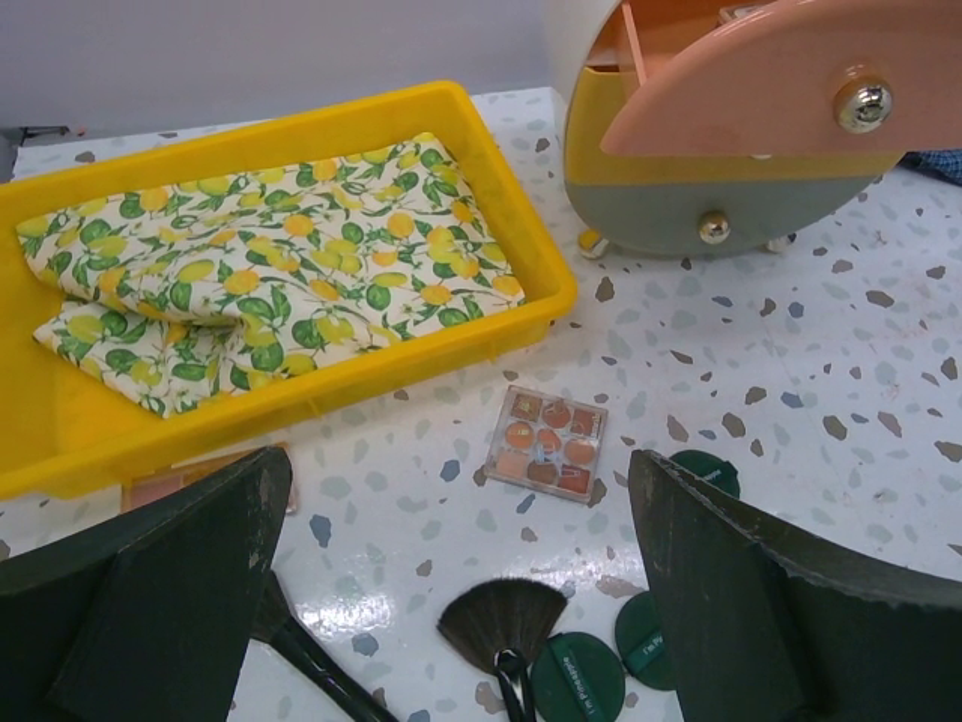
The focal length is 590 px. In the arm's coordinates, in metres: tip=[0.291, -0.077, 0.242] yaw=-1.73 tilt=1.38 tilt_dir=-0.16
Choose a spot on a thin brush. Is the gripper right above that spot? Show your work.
Thin brush: pixel (499, 623)
Where the gripper would land: (476, 605)
Error right in the image ≈ 0.014 m
Error up in the image ≈ -0.010 m
Image right, in the arm's axes = (cos(yaw), sin(yaw)) = (cos(-1.73), sin(-1.73)) = (-0.159, -0.987)
Image up, in the arm's axes = (-sin(yaw), cos(yaw)) = (0.987, -0.159)
Move = error right · image right + error up · image up = 0.014 · (-0.159, -0.987) + (-0.010) · (0.987, -0.159) = (-0.012, -0.012) m
Target = tip + move = (0.291, -0.077) + (-0.012, -0.012) = (0.279, -0.089) m
Length of the move = √((-0.012)² + (-0.012)²) = 0.017 m
Lined up (within 0.02 m)? 0.017 < 0.02, so yes
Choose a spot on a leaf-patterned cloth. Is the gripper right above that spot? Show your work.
Leaf-patterned cloth: pixel (226, 285)
Where the gripper would land: (476, 605)
Error right in the image ≈ -0.158 m
Error up in the image ≈ 0.181 m
Image right, in the arm's axes = (cos(yaw), sin(yaw)) = (cos(-1.73), sin(-1.73)) = (-0.159, -0.987)
Image up, in the arm's axes = (-sin(yaw), cos(yaw)) = (0.987, -0.159)
Move = error right · image right + error up · image up = -0.158 · (-0.159, -0.987) + 0.181 · (0.987, -0.159) = (0.204, 0.127) m
Target = tip + move = (0.291, -0.077) + (0.204, 0.127) = (0.495, 0.050) m
Length of the move = √(0.204² + 0.127²) = 0.240 m
Lined up (within 0.02 m)? 0.240 ≥ 0.02, so no
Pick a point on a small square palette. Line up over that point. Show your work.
Small square palette: pixel (546, 444)
Where the gripper would land: (476, 605)
Error right in the image ≈ 0.046 m
Error up in the image ≈ 0.099 m
Image right, in the arm's axes = (cos(yaw), sin(yaw)) = (cos(-1.73), sin(-1.73)) = (-0.159, -0.987)
Image up, in the arm's axes = (-sin(yaw), cos(yaw)) = (0.987, -0.159)
Move = error right · image right + error up · image up = 0.046 · (-0.159, -0.987) + 0.099 · (0.987, -0.159) = (0.090, -0.061) m
Target = tip + move = (0.291, -0.077) + (0.090, -0.061) = (0.381, -0.138) m
Length of the move = √(0.090² + (-0.061)²) = 0.109 m
Already lined up (within 0.02 m)? 0.109 ≥ 0.02, so no
